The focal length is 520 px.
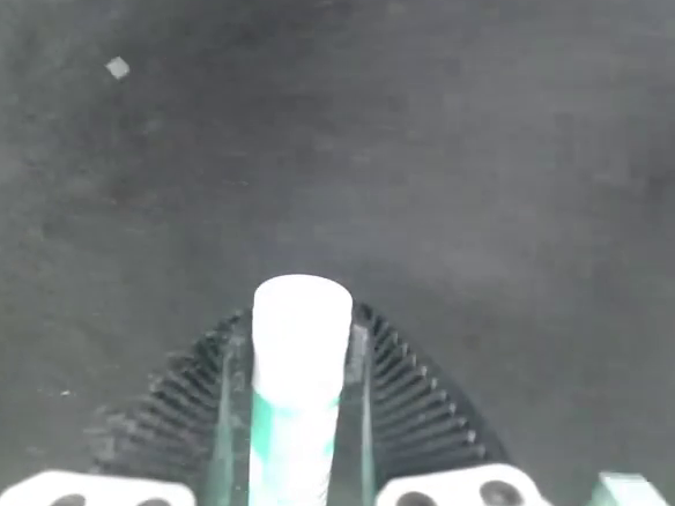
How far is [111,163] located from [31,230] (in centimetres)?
3.1

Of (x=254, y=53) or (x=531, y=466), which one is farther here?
(x=531, y=466)

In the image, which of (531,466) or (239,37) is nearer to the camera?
(239,37)

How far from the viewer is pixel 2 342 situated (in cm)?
15.5

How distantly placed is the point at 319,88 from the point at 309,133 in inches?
0.45

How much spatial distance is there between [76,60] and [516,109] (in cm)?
10.9

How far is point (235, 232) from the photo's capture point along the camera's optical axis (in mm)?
144

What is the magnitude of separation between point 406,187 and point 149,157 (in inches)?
2.67

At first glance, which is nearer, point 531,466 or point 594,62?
point 594,62

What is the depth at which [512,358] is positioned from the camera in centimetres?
16.0

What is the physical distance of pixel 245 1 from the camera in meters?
0.123

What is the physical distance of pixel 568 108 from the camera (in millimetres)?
133

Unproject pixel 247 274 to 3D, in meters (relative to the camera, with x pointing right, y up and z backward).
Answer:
(-0.026, -0.006, -0.148)

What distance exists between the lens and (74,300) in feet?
0.493

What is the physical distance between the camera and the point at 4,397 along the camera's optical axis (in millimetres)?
161

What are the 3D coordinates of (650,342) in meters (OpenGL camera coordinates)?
(0.093, -0.027, -0.158)

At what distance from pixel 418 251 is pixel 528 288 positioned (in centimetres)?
3.4

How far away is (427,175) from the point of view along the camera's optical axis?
0.456ft

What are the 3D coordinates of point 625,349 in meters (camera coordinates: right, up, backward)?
(0.086, -0.029, -0.159)

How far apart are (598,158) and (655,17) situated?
0.035 meters

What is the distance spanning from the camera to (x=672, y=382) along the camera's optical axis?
164mm
